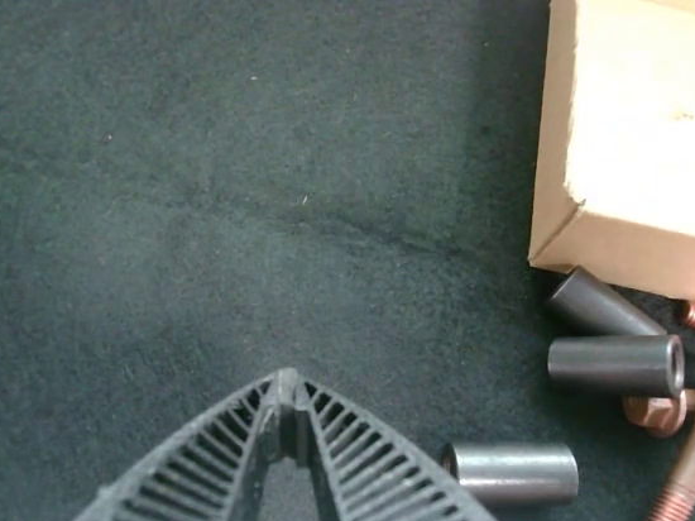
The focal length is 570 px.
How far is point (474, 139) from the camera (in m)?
0.24
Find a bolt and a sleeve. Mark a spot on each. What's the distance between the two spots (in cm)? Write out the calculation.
Bolt: pixel (690, 487), depth ~ 17.3 cm
Sleeve: pixel (509, 471), depth ~ 17.5 cm
Offset across the image ~ 5.4 cm
Depth offset = 17.5 - 17.3 = 0.2 cm
Total distance = sqrt(offset across the image**2 + depth offset**2) = sqrt(5.4**2 + 0.2**2) = 5.4 cm
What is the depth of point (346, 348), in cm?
20.3
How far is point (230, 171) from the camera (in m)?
0.23
